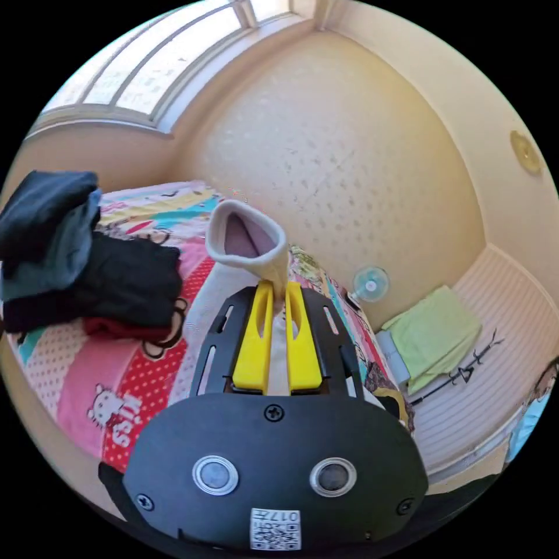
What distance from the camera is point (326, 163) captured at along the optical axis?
4.175 ft

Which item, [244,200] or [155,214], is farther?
[244,200]

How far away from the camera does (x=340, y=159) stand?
123.9 centimetres

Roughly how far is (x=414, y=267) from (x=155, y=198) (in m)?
2.85

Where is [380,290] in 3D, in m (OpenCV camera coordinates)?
(1.091, 0.061, 1.652)

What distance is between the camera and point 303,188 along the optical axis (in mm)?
1429

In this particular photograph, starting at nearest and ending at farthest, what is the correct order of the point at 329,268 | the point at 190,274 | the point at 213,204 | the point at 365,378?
the point at 190,274 < the point at 365,378 < the point at 213,204 < the point at 329,268

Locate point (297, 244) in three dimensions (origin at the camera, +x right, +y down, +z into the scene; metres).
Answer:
(0.160, -0.445, 1.743)

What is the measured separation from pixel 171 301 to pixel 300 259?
1.26m

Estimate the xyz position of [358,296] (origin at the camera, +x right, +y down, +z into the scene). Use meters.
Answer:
(0.909, 0.136, 1.860)

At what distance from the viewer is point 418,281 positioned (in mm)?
1954

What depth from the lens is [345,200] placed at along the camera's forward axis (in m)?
1.46

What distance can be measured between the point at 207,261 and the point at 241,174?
3.788ft

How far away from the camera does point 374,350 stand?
124.0 centimetres

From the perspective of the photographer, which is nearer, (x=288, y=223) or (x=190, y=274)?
(x=190, y=274)

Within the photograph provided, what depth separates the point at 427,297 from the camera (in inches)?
80.11

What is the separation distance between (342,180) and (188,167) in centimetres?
161.6

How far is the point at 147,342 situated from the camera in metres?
0.34

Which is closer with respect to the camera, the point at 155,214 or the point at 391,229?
the point at 155,214

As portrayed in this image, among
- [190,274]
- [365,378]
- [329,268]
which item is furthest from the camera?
[329,268]

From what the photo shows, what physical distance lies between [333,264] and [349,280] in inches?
12.86

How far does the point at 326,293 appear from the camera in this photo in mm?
1508

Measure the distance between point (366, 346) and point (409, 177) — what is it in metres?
1.79
